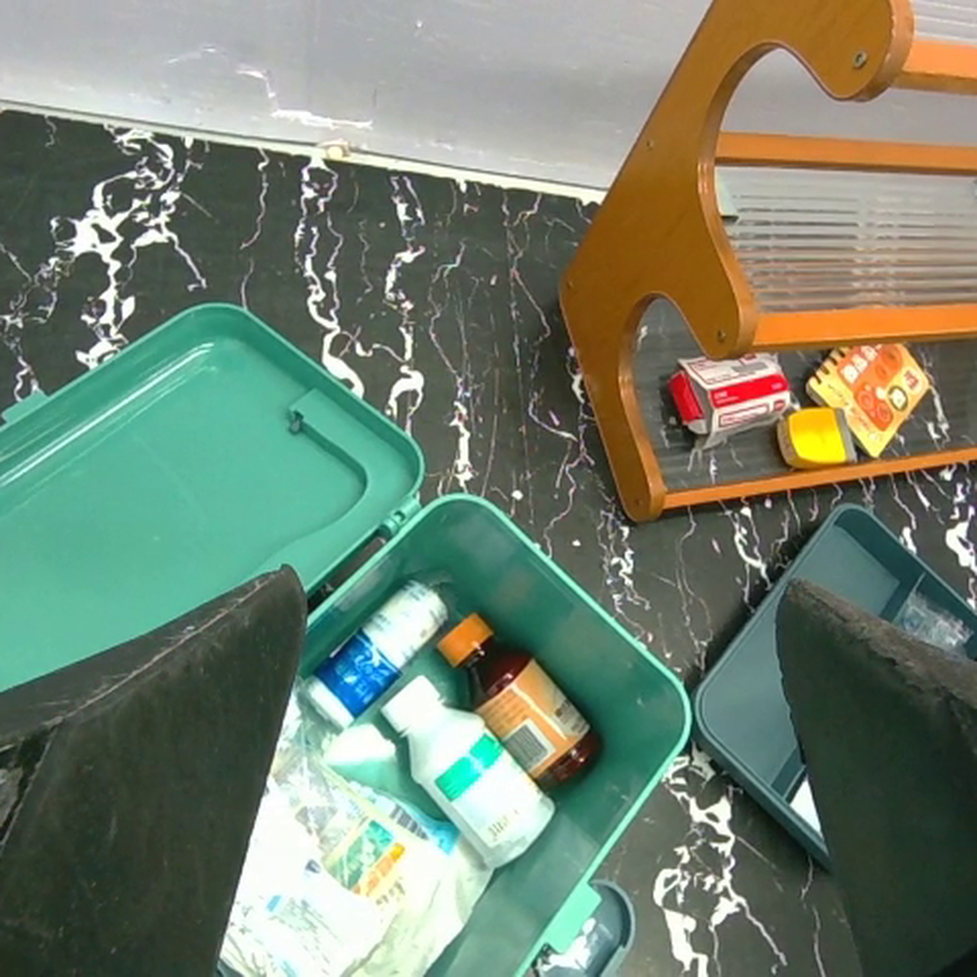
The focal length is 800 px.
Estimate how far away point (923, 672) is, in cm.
9.5
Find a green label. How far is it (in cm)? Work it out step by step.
Pixel: (463, 774)
Endpoints: (442, 793), (498, 742)
Span in the image = √((498 - 442)² + (793 - 742)²) = 76 px
Actual span ≈ 3.6 cm
Depth = focal length × actual span / span in the image = 800 × 3.6 / 76 = 37.9 cm
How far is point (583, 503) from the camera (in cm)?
52.5
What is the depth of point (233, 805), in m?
0.12
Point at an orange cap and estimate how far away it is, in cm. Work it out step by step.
Pixel: (471, 631)
Endpoints: (445, 656), (483, 621)
Span in the image = √((483 - 445)² + (656 - 621)²) = 52 px
Actual span ≈ 2.7 cm
Depth = focal length × actual span / span in the image = 800 × 2.7 / 52 = 41.5 cm
